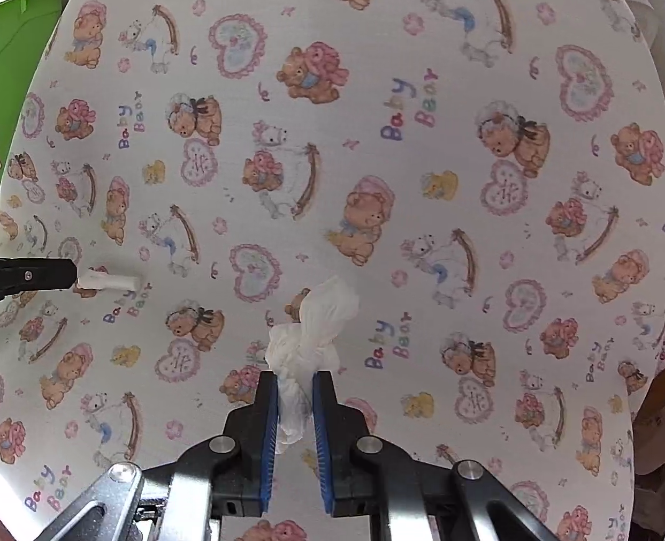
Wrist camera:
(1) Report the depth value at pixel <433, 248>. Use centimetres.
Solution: 17.1 centimetres
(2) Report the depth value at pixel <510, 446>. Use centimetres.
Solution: 14.4 centimetres
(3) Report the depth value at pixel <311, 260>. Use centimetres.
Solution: 18.6 centimetres
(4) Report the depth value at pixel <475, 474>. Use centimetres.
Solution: 6.2 centimetres
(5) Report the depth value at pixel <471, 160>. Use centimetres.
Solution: 14.3 centimetres
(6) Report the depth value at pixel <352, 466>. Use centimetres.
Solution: 7.1 centimetres
